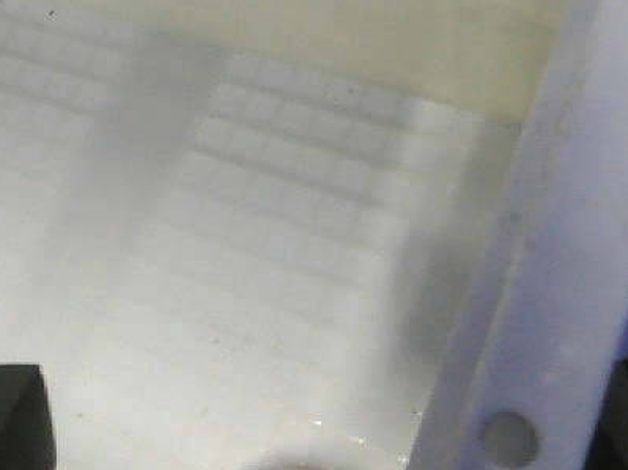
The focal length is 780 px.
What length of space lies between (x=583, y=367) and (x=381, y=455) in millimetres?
233

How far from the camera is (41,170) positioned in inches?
14.29

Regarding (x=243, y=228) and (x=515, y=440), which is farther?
(x=243, y=228)

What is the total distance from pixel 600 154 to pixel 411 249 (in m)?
0.235

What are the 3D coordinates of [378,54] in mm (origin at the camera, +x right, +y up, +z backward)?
(25, 71, -303)

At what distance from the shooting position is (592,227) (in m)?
0.080

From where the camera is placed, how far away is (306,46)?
322 millimetres

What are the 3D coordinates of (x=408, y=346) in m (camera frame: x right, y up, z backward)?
(0.037, -0.044, -0.307)

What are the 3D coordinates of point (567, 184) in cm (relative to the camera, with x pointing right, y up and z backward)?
(2.6, 0.5, -8.1)

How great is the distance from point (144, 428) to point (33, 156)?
140mm

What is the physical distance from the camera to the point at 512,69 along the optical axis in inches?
10.81

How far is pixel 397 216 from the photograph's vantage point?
0.321m

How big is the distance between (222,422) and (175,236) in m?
0.082

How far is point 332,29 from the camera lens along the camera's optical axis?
298mm

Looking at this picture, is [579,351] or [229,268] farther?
[229,268]

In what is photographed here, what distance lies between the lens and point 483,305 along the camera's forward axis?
0.082 meters

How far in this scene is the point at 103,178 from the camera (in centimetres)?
35.5

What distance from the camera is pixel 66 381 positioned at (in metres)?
0.333

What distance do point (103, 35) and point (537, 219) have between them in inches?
13.09

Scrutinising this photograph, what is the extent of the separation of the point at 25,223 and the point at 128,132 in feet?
0.207
